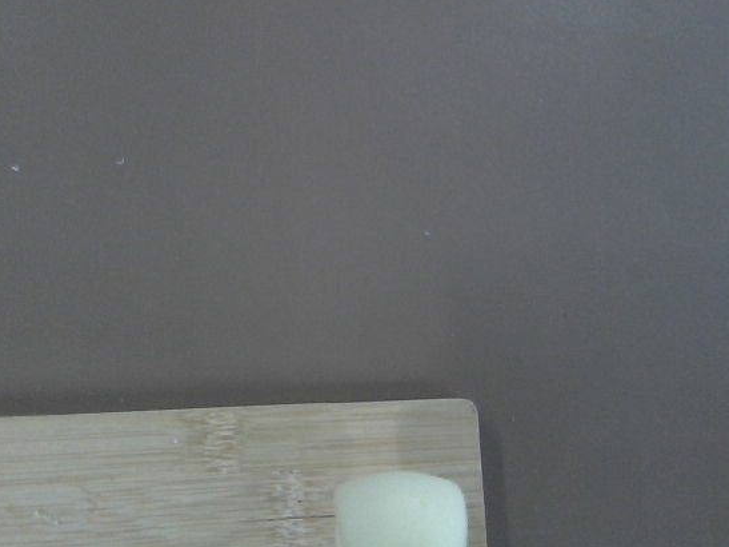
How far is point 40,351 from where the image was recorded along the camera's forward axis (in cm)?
21.2

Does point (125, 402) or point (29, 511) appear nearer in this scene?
point (29, 511)

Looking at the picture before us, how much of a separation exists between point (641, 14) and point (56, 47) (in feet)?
0.782

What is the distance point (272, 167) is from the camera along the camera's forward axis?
233 millimetres

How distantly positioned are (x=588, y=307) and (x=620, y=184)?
5.2 cm

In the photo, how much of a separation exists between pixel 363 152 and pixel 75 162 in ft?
0.348

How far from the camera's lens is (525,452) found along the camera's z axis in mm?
228

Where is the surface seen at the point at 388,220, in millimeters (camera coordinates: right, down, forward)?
(9, -20, 235)

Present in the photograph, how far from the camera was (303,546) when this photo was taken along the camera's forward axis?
0.636ft

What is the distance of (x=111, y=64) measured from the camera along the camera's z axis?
0.761 feet

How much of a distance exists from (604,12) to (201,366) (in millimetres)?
218

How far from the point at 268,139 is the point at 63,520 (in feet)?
0.476

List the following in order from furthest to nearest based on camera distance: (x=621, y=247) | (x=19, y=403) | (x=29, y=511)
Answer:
(x=621, y=247) → (x=19, y=403) → (x=29, y=511)

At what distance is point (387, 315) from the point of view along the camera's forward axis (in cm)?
22.9

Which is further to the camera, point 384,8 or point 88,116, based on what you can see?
point 384,8

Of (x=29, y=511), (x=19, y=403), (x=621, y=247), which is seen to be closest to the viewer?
(x=29, y=511)

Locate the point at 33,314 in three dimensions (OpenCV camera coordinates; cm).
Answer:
(-11.5, 1.4, 21.4)

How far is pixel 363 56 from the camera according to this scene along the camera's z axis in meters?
0.245

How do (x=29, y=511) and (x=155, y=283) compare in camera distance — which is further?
(x=155, y=283)

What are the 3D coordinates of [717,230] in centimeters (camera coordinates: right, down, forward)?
(14.3, -1.8, 25.2)

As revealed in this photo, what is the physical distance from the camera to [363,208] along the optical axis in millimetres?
235

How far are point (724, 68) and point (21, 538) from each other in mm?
316

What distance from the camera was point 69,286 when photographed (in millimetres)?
217
